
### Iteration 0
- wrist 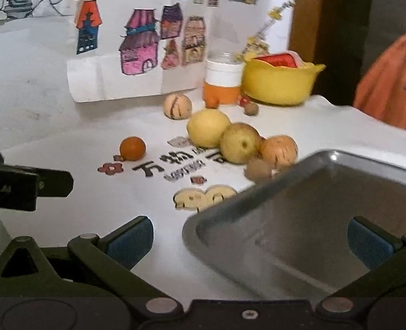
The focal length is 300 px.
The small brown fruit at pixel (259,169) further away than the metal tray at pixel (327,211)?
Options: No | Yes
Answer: Yes
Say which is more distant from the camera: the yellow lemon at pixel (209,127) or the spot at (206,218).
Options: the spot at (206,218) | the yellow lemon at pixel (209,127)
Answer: the yellow lemon at pixel (209,127)
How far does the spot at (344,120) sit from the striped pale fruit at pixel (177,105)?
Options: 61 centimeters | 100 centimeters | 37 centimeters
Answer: 37 centimeters

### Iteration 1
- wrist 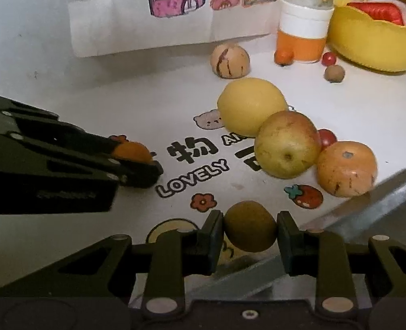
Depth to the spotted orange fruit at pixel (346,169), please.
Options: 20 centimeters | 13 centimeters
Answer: 20 centimeters

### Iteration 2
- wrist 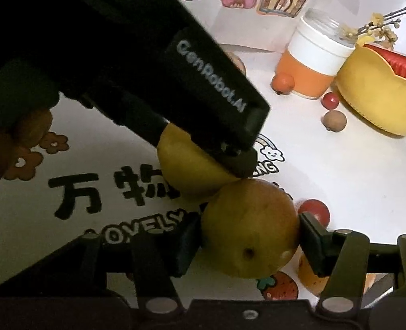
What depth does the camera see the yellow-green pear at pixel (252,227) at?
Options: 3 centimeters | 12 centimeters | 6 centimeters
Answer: 12 centimeters
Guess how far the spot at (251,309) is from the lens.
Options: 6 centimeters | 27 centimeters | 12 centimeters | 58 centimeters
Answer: 6 centimeters
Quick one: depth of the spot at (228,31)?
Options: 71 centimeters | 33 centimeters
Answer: 33 centimeters

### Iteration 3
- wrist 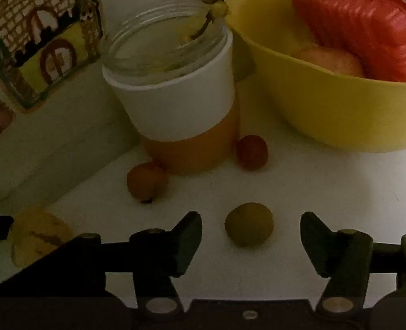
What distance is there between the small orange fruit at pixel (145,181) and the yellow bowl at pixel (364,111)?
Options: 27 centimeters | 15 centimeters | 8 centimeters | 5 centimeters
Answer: 15 centimeters
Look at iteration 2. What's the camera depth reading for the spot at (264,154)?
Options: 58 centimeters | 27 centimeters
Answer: 27 centimeters

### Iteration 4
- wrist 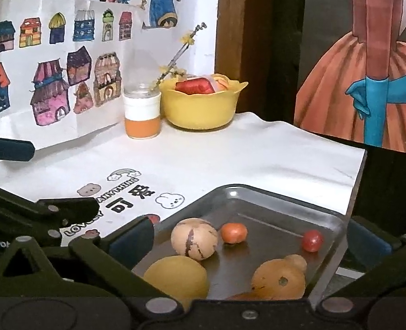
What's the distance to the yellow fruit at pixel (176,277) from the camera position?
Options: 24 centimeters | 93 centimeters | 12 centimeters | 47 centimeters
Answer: 24 centimeters

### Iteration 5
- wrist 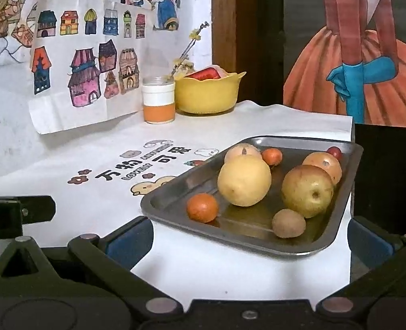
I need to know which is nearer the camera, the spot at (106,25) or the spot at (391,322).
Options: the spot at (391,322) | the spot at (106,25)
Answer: the spot at (391,322)
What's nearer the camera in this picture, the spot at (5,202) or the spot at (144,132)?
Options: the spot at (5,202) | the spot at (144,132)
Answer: the spot at (5,202)
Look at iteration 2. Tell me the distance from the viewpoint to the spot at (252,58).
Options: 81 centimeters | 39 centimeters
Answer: 39 centimeters
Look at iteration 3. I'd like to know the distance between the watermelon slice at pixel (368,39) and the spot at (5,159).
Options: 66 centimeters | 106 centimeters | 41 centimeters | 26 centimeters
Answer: 26 centimeters
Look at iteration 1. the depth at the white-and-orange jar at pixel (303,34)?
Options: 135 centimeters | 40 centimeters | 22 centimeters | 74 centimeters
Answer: 40 centimeters
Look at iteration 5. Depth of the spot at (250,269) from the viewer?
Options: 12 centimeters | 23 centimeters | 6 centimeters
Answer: 23 centimeters
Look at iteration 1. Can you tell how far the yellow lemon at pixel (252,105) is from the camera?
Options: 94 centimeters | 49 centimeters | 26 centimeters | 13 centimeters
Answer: 26 centimeters
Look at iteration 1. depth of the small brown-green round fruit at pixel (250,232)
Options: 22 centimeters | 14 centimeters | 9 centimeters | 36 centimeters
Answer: 14 centimeters
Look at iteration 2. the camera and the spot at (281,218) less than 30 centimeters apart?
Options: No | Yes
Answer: Yes
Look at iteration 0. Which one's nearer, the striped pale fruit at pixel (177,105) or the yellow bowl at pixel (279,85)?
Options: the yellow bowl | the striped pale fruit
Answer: the striped pale fruit
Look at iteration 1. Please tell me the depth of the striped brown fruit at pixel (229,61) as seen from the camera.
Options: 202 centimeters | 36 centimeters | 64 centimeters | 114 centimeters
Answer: 36 centimeters
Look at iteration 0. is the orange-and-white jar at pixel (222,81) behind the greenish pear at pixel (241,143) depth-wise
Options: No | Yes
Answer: Yes
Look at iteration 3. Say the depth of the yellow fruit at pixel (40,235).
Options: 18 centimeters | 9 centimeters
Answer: 18 centimeters
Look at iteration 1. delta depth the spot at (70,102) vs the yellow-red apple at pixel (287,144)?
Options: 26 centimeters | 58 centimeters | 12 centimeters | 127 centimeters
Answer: 12 centimeters
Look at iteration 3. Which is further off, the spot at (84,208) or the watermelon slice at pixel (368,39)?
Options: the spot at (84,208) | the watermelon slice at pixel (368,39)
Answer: the spot at (84,208)
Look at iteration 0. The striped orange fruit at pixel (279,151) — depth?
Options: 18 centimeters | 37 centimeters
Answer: 37 centimeters
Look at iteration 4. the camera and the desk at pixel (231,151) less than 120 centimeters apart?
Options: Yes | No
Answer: Yes
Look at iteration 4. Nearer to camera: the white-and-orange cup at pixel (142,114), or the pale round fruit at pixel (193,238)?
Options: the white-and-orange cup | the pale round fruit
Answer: the pale round fruit
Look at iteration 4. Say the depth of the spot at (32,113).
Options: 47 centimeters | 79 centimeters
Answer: 47 centimeters
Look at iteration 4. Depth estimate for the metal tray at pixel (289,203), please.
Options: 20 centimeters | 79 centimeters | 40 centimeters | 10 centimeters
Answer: 40 centimeters
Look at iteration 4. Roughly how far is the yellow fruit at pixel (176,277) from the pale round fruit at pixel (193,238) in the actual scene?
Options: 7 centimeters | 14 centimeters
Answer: 7 centimeters
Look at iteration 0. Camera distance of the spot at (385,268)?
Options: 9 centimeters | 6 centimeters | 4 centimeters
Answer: 6 centimeters
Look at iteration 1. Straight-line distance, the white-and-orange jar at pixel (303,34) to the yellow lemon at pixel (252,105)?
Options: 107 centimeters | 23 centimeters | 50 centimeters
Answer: 23 centimeters
